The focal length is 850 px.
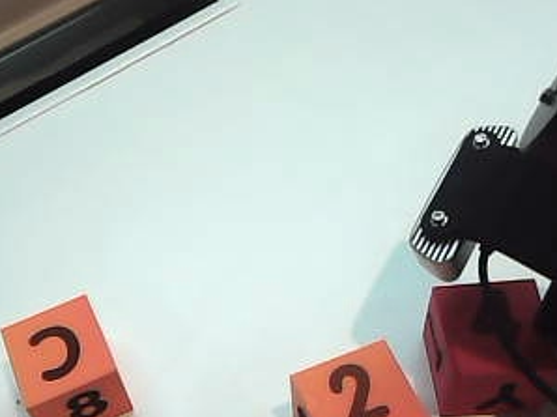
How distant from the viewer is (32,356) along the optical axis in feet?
1.403

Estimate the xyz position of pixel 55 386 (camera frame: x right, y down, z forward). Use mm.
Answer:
(-113, 90, 418)

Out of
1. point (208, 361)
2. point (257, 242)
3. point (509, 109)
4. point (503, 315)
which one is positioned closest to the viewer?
point (503, 315)

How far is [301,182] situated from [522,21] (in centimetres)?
20.5

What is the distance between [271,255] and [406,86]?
0.163 metres

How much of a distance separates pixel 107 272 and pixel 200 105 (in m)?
0.147

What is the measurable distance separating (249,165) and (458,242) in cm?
21.0

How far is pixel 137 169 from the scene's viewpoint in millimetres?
566

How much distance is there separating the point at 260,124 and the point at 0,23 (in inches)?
9.27

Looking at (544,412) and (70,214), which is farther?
(70,214)

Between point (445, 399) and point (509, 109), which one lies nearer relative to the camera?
point (445, 399)

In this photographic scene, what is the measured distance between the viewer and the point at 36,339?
1.423 ft

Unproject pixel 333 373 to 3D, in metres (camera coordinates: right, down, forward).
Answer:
(0.027, 0.080, 0.416)

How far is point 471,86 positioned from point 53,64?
0.303 m

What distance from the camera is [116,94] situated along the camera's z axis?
60.9 cm

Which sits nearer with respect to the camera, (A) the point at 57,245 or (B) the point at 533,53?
(A) the point at 57,245

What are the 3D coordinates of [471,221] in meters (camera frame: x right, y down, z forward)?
(0.081, 0.006, 0.370)

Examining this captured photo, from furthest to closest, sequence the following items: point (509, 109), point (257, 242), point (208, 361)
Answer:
point (509, 109)
point (257, 242)
point (208, 361)

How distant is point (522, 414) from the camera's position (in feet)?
1.491

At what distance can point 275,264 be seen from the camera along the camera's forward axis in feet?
1.692

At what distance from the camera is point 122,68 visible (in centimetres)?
62.5

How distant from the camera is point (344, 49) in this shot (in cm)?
62.2

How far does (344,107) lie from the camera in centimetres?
58.8
